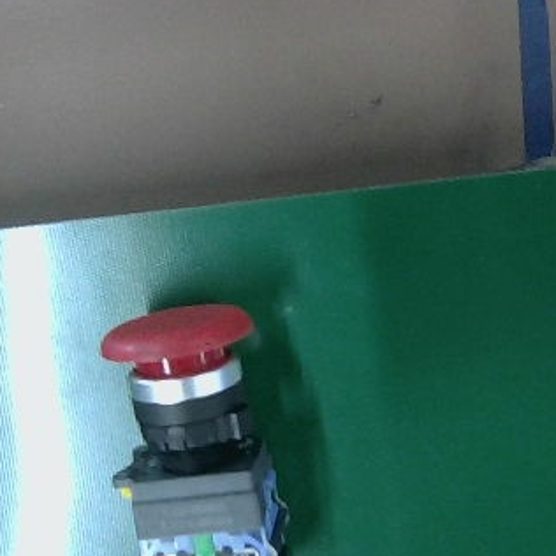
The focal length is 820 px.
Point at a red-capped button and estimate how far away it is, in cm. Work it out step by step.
Location: (180, 340)
Edges: (101, 352), (249, 333)
Size in pixels = sqrt((249 - 101)^2 + (352 - 333)^2) = 149 px
True size: about 3.8 cm
Distance = focal length * true size / size in pixels = 820 * 3.8 / 149 = 20.9 cm
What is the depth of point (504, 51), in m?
0.282
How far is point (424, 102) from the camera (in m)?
0.286
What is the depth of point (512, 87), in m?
0.283
